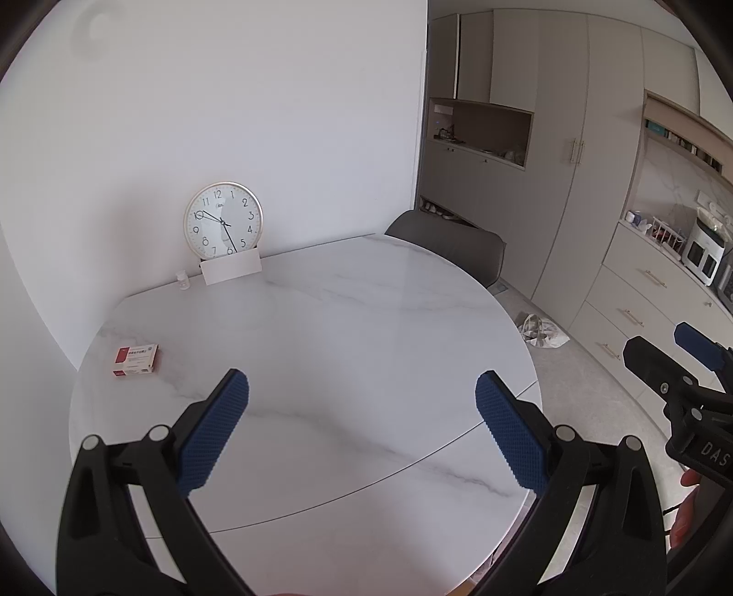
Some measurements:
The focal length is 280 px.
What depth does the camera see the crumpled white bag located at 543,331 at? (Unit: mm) Maybe 1614 millimeters.
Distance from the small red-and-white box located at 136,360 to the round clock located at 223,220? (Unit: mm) Approximately 485 millimeters.
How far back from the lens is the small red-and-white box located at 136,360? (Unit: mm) It's 537 millimeters away.
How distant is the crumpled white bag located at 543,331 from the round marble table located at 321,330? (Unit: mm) Around 1633 millimeters, point to point.
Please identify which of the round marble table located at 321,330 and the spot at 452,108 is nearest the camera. The round marble table located at 321,330 is nearer the lens.
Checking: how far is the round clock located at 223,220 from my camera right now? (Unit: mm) Roughly 777 millimeters.
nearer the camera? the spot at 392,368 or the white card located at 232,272 It's the spot at 392,368.
